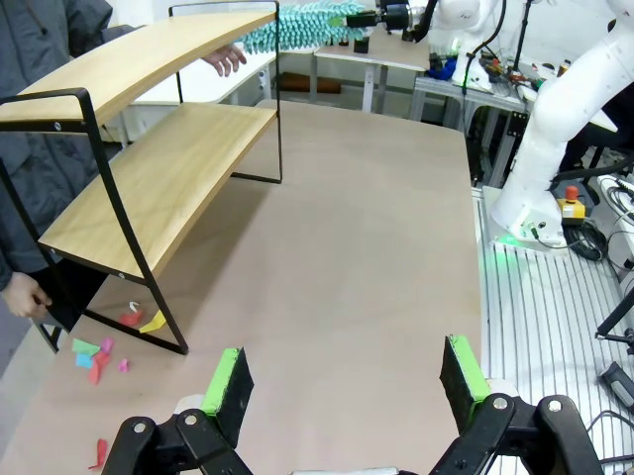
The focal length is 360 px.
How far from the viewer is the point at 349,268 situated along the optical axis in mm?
565

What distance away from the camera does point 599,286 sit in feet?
2.387

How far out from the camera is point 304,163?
0.773 meters

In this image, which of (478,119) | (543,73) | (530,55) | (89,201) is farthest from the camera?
(530,55)

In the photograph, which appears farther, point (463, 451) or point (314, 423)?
point (314, 423)

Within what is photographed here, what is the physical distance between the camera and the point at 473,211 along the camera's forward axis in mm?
681

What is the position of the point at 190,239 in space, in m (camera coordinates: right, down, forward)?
(-0.227, -0.007, 0.599)

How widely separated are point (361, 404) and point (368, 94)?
6.121ft

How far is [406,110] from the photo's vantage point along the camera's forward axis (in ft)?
10.477

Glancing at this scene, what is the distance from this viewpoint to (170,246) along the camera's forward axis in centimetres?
36.9

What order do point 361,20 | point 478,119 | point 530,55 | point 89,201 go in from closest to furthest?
point 89,201 < point 361,20 < point 478,119 < point 530,55

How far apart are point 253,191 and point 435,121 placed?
2385 millimetres

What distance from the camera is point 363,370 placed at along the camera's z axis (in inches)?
17.48

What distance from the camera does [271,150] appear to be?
0.808m

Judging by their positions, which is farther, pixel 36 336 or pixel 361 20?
pixel 36 336

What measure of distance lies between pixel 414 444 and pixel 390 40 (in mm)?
2323

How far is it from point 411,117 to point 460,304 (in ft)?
5.494

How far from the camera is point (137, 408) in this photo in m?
0.384

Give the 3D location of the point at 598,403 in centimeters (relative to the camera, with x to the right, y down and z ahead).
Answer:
(55.3, 31.8, 51.0)

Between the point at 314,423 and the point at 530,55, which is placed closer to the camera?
the point at 314,423

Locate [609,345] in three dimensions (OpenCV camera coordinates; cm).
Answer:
(65.5, 23.2, 60.5)

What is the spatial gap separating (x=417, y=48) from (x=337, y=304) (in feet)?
6.589

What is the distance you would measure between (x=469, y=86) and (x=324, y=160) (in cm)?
132.4
